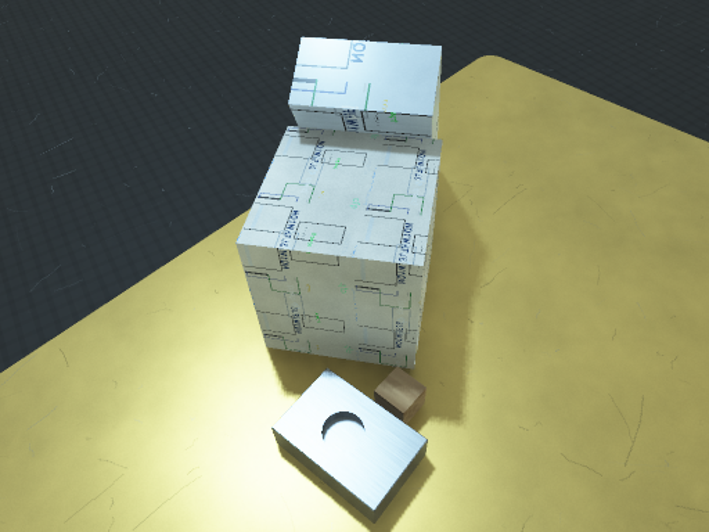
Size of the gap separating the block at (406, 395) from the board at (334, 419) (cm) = 0.4
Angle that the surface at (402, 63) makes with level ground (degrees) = 27
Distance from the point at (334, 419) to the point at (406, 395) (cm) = 4.0
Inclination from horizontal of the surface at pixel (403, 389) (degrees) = 0
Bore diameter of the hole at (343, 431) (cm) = 2.2
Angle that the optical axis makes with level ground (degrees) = 50
